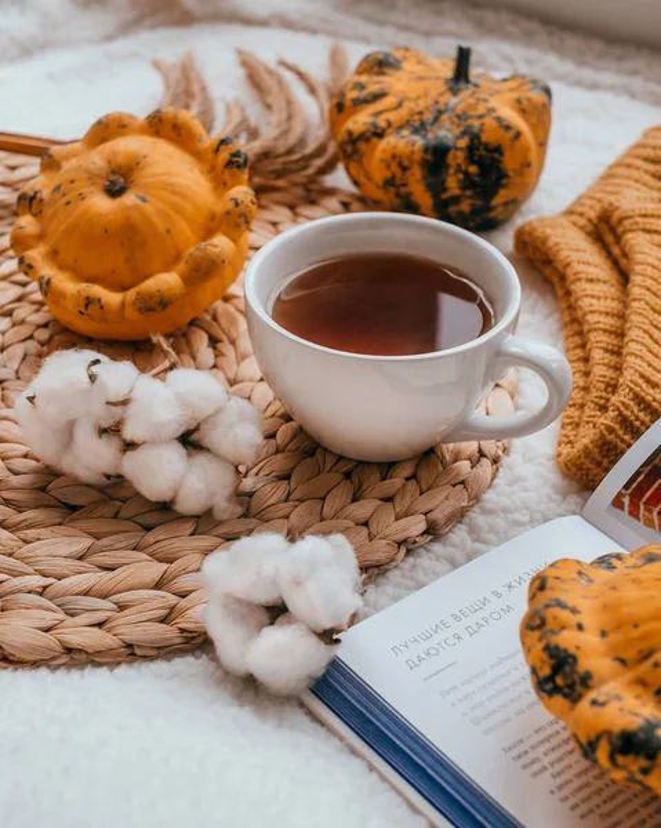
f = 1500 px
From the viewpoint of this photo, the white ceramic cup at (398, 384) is 54cm away.
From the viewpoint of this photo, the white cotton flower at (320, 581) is 49cm away.
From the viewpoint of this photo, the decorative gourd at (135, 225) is 61cm away.
